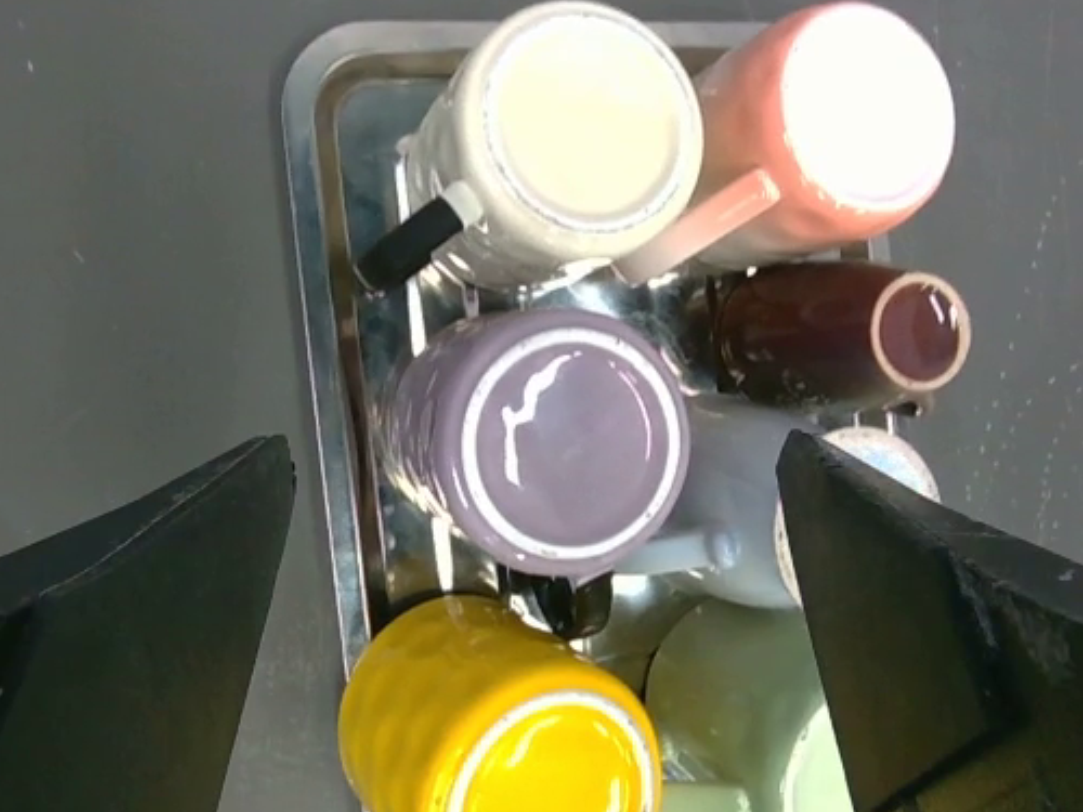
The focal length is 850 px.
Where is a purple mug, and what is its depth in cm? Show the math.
Location: (549, 434)
Edge pixels: (463, 531), (628, 327)
Apparent span = sqrt((628 - 463)^2 + (531 - 327)^2) = 262 px
Actual span ≈ 7.9 cm
Depth = focal length * actual span / apparent span = 850 * 7.9 / 262 = 25.6 cm
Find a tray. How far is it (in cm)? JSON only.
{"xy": [317, 217], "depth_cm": 31.5}
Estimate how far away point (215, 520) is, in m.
0.116
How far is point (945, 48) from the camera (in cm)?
41.0
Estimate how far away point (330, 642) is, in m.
0.316
